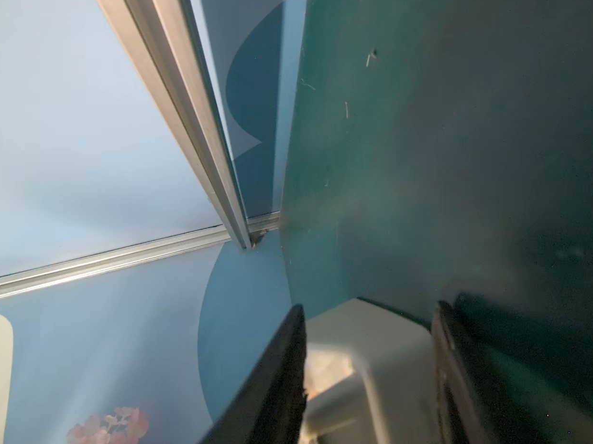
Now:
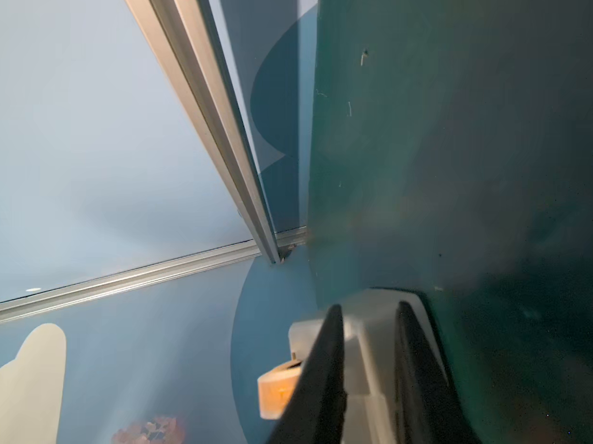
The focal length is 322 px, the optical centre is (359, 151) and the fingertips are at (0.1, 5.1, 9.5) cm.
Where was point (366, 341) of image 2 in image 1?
[372, 383]
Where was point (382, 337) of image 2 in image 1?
[393, 382]
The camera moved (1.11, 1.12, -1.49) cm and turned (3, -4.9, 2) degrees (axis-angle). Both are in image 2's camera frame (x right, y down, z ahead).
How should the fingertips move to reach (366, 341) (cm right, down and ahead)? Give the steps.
Match in image 1: (372, 383)
Lens distortion: small
Corrected for the turn = (372, 383) rotated by (-3, 4.9, -2) degrees = (410, 411)
Shift in y = 411 − 341 = 70 px
Pixels from centre = 411 − 151 = 260 px
Depth = (focal length × move down − pixels from centre × move ahead) / shift = (322 × 1.12 − 260 × (-1.49)) / 70 = (360.64 − (-387.4)) / 70 = 748.04 / 70 = 10.7 cm
Right of the camera ≈ 0.2 cm
Down from the camera ≈ 5.9 cm
From the fingertips = (right, down, depth) − fingertips = (0.2, 5.9, 10.7) − (0.1, 5.1, 9.5) = (0.1, 0.8, 1.2) cm
Between the fingers? maybe
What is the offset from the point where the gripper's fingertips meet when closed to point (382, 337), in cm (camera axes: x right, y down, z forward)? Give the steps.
Match in image 1: (393, 382)
Lens distortion: small
Corrected for the turn = (393, 382) rotated by (-3, 4.9, -2) degrees = (432, 410)
Shift in y = 410 − 337 = 73 px
Pixels from centre = 410 − 151 = 259 px
Depth = (focal length × move down − pixels from centre × move ahead) / shift = (322 × 1.12 − 259 × (-1.49)) / 73 = (360.64 − (-385.91)) / 73 = 746.55 / 73 = 10.2 cm
Right of the camera ≈ 0.7 cm
Down from the camera ≈ 5.5 cm
From the fingertips = (right, down, depth) − fingertips = (0.7, 5.5, 10.2) − (0.1, 5.1, 9.5) = (0.6, 0.4, 0.7) cm
Between the fingers? yes
